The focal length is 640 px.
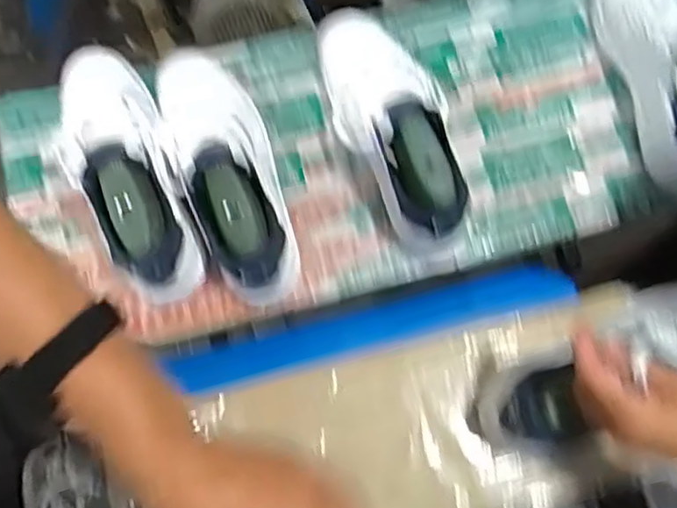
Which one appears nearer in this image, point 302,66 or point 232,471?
point 232,471

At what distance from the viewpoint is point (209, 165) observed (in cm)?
58.9

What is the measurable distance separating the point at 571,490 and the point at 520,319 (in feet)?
0.506

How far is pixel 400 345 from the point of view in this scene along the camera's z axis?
1.963ft

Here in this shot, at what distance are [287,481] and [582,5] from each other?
2.164 feet

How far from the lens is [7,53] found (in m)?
1.516

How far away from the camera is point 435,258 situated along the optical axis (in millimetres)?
674

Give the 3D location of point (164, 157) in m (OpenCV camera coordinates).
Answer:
(-0.165, -0.091, 0.618)

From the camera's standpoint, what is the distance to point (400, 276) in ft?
2.233

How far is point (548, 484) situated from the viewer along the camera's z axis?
0.547 m

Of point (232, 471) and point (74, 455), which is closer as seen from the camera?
point (232, 471)

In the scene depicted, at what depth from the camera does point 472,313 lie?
2.055 ft

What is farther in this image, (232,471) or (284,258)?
(284,258)

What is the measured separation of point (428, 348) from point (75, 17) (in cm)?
77.7

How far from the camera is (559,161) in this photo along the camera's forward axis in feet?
2.328

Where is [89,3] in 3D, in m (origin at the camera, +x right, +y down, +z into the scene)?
(-0.373, -0.376, 0.984)

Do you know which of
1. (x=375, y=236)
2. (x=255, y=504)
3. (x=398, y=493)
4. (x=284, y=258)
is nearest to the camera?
(x=255, y=504)

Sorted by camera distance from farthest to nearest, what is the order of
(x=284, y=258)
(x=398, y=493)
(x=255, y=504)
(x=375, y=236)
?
(x=375, y=236) → (x=284, y=258) → (x=398, y=493) → (x=255, y=504)

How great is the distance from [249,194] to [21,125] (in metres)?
0.313

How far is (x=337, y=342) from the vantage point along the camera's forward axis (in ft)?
1.992

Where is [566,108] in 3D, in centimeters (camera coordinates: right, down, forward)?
(25.9, -16.5, 72.4)

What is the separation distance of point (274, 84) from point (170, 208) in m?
0.225

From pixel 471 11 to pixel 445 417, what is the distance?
467 mm
